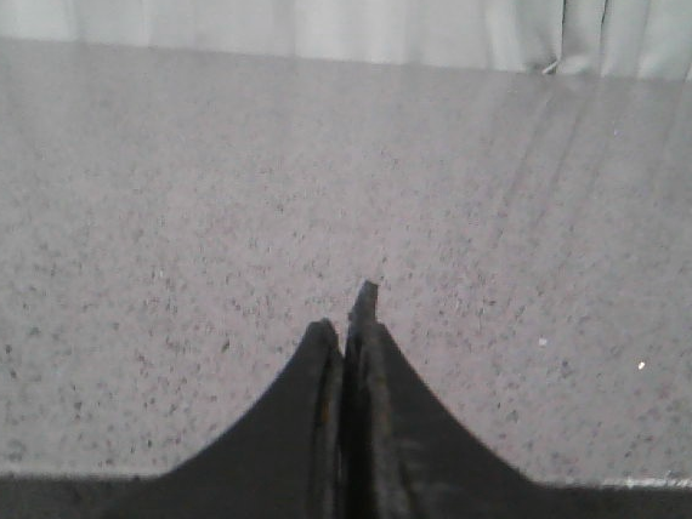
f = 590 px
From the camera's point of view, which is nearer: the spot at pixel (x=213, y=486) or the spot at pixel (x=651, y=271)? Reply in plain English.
The spot at pixel (x=213, y=486) is closest.
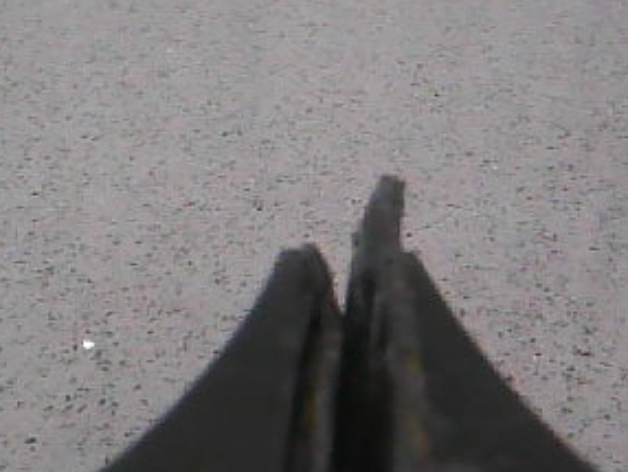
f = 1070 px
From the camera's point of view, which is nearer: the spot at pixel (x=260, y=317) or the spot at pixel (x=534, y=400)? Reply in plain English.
The spot at pixel (x=260, y=317) is closest.
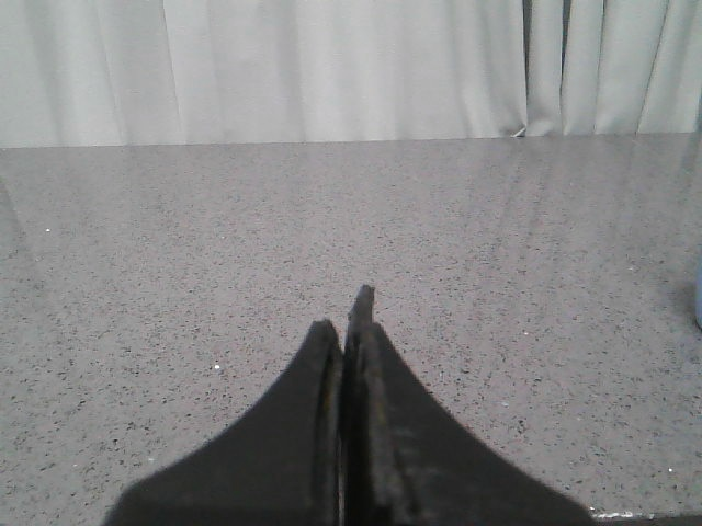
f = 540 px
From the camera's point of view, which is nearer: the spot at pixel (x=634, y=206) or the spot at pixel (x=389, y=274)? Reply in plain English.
The spot at pixel (x=389, y=274) is closest.
